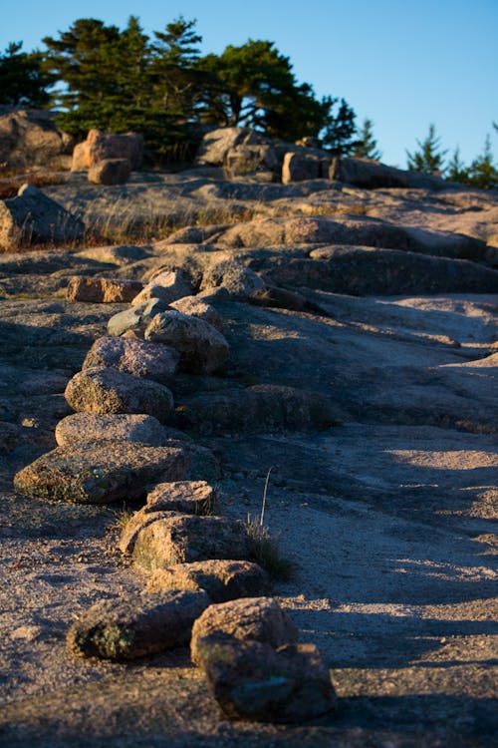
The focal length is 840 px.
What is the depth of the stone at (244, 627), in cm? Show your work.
Endpoints: (190, 647), (293, 622)
Actual size ~ 39.1 cm
Size in the image = sqrt((293 - 190)**2 + (647 - 622)**2) = 106 px
Depth = focal length * actual size / size in the image = 840 * 39.1 / 106 = 309.8 cm
